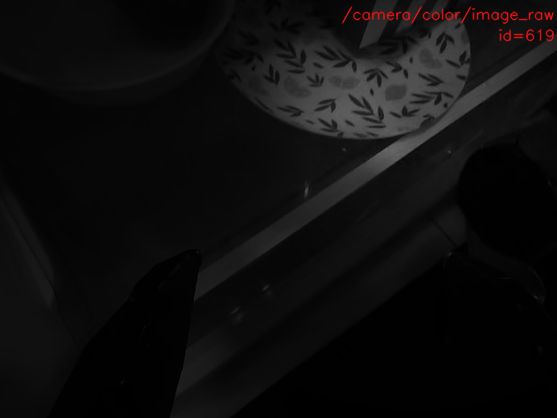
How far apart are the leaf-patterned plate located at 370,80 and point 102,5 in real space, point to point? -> 17.6 centimeters or so.
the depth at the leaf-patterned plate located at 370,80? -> 28.2 centimeters.
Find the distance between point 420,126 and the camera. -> About 27.1 centimeters.
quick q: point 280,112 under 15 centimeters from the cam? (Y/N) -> N
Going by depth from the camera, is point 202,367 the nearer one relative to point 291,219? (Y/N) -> N
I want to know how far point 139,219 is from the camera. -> 23.8 centimeters, roughly.
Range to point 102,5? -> Roughly 25.8 centimeters from the viewpoint.
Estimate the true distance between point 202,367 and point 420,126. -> Approximately 29.3 centimeters.
